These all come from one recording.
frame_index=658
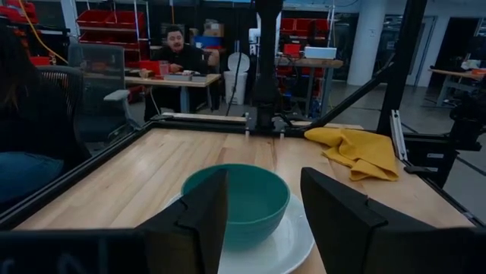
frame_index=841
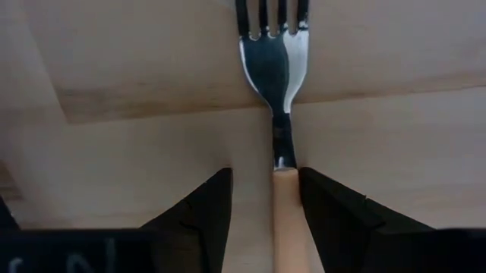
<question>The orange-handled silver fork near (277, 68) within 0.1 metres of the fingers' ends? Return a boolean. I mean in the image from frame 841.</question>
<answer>True</answer>
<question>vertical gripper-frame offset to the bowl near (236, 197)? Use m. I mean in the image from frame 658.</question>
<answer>down by 0.173</answer>
